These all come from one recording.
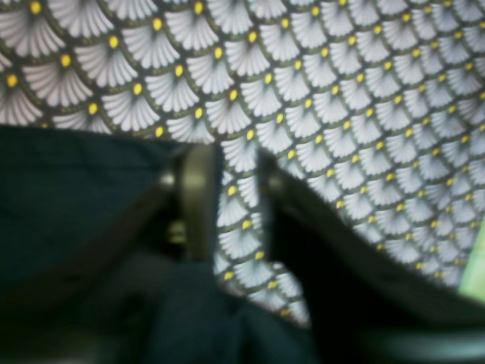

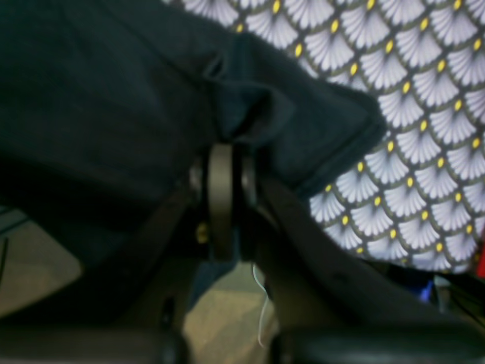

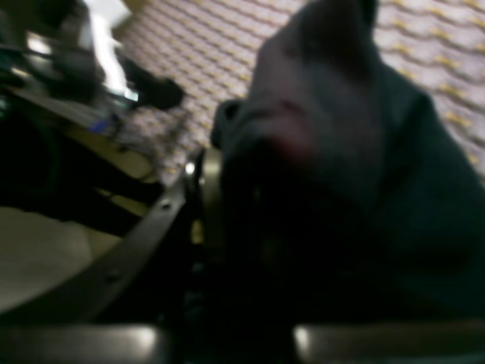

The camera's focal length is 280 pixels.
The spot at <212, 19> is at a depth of 17.0 inches.
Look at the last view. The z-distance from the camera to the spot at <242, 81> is 14.0 inches.
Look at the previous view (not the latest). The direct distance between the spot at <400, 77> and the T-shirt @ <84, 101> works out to 7.9 inches.
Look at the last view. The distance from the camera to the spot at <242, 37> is 15.0 inches.
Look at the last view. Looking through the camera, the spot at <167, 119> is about 16.2 inches away.
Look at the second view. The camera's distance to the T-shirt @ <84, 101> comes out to 6.2 inches.
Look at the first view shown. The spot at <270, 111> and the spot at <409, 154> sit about 5.7 inches from each other.
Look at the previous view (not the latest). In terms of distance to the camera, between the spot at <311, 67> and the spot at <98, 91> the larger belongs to the spot at <311, 67>.
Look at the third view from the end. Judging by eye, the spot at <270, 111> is 7.8 inches from the camera.
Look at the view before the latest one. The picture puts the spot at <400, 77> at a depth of 7.5 inches.
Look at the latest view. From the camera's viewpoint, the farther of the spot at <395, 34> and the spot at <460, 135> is the spot at <395, 34>.
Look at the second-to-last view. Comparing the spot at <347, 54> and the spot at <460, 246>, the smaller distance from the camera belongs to the spot at <347, 54>.
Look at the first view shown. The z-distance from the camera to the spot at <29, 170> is 5.6 inches.
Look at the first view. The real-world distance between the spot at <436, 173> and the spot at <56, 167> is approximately 12.3 inches.
